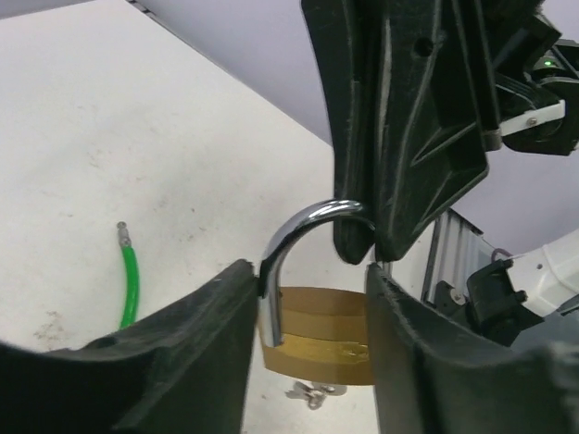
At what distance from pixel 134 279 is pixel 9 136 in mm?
219

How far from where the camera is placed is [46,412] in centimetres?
4.5

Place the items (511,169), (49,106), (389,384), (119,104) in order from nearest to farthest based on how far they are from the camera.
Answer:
(389,384)
(49,106)
(119,104)
(511,169)

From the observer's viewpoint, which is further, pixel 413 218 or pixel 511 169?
pixel 511 169

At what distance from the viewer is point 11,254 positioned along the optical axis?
386mm

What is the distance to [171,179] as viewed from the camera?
526 mm

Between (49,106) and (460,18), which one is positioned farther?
(49,106)

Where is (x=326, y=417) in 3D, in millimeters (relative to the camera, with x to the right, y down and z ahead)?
(39, 211, 414)

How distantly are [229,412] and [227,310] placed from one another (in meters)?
0.028

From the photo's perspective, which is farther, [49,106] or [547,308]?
[49,106]

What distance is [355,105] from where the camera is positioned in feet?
0.522

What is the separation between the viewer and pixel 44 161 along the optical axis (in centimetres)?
46.1

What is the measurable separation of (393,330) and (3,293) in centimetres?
38.8

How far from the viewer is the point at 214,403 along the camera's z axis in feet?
0.310

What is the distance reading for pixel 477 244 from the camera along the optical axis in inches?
29.82

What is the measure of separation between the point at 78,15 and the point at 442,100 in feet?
2.196

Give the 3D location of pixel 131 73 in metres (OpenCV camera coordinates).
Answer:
(-0.233, -0.213, 0.617)

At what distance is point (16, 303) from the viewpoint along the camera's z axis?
1.189 ft

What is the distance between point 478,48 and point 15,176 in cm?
45.3

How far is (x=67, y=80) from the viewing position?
0.552 m

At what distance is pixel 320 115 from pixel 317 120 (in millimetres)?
13

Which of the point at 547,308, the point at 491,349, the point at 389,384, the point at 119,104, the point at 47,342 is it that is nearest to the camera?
the point at 491,349

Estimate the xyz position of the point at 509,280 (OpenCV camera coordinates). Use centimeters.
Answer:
(26.3, 7.6, 45.4)
